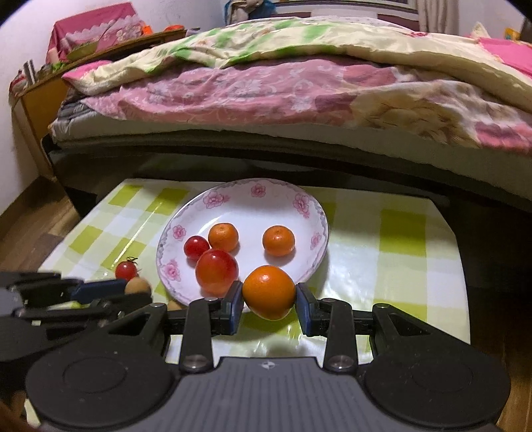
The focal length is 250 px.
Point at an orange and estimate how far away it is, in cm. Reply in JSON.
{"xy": [268, 290], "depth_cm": 12.8}
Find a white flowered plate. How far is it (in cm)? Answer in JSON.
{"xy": [253, 204], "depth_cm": 31.0}
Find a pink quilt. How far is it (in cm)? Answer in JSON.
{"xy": [344, 92], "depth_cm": 20.5}
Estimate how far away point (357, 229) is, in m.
0.27
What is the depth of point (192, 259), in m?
0.26
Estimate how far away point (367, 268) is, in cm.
23.5
